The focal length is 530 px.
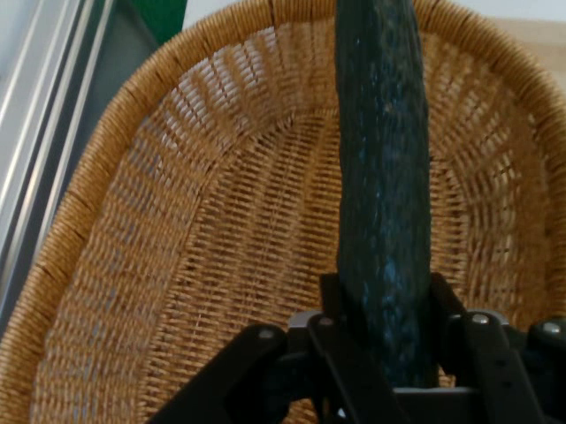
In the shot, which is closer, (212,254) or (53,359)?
(53,359)

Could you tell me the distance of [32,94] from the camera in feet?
1.52

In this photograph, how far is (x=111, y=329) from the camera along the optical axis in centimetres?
32.8

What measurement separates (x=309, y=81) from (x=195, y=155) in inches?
3.72

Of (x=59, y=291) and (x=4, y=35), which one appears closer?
(x=59, y=291)

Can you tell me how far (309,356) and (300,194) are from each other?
223 millimetres

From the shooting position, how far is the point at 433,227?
0.32 meters

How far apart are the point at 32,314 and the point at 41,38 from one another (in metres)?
0.30

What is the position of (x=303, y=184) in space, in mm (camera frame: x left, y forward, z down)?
(-13, 354, -18)

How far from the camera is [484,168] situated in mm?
322

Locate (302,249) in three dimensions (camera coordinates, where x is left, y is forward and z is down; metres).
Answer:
(-0.012, 0.334, 0.024)

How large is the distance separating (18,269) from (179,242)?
0.460ft

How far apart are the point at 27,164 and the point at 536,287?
1.242 feet

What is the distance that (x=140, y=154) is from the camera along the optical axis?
356mm

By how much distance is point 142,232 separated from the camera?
353 mm

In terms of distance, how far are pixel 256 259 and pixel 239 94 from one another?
0.391 feet

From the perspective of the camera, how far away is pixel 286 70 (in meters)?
0.37

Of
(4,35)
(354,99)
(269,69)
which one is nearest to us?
(354,99)

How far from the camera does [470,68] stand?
31.4cm

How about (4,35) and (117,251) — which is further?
(4,35)

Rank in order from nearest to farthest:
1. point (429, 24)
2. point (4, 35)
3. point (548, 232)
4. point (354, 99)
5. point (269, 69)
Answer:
point (354, 99), point (548, 232), point (429, 24), point (269, 69), point (4, 35)

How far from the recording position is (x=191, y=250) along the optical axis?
35.1 cm

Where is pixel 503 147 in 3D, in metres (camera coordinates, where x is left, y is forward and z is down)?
(-0.125, 0.307, -0.037)
